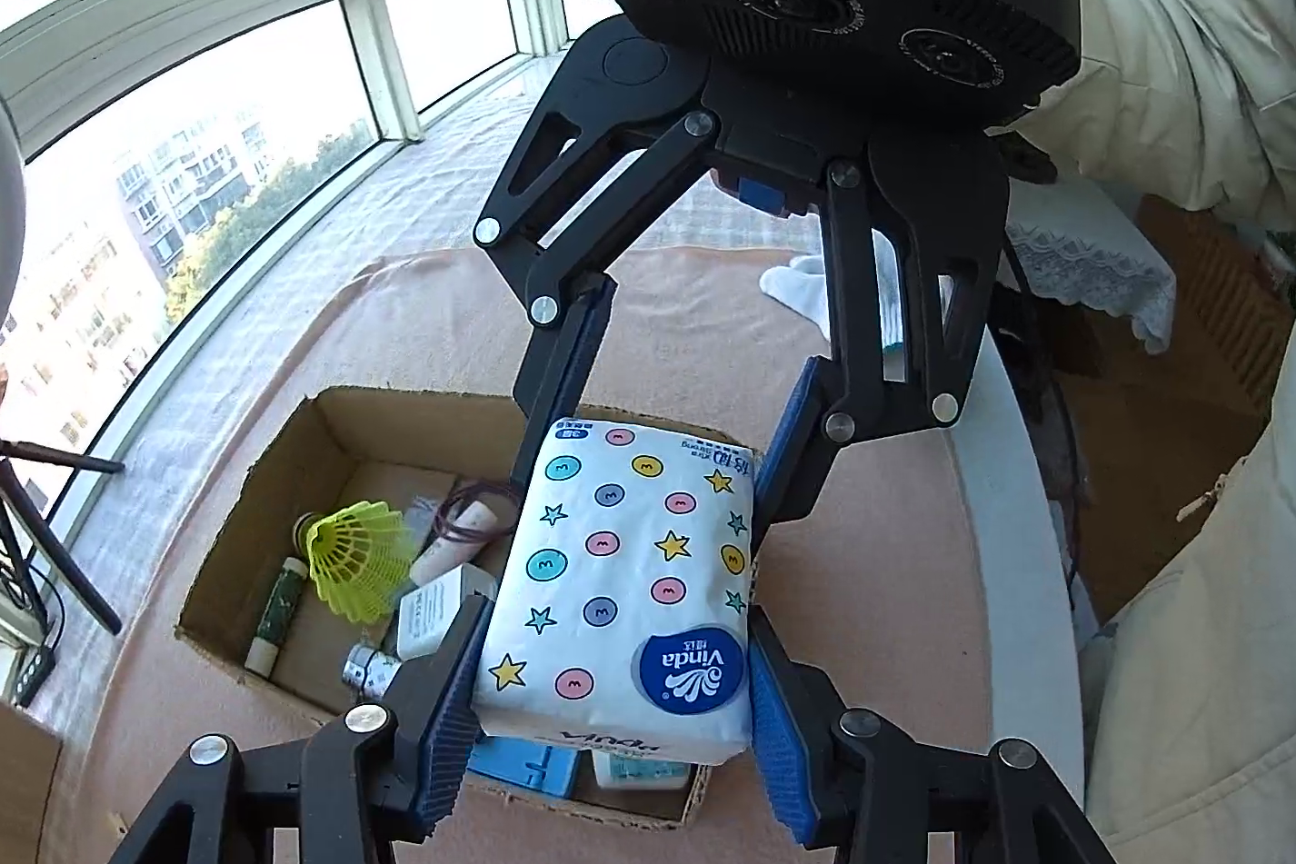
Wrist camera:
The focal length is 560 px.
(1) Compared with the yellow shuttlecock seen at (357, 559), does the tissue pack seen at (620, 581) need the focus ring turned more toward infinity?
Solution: No
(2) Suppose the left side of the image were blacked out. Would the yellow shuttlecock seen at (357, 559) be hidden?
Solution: Yes
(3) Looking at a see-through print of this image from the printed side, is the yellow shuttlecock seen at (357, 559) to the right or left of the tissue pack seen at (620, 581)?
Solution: Left
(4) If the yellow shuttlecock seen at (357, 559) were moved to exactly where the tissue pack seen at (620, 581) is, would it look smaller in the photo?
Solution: No
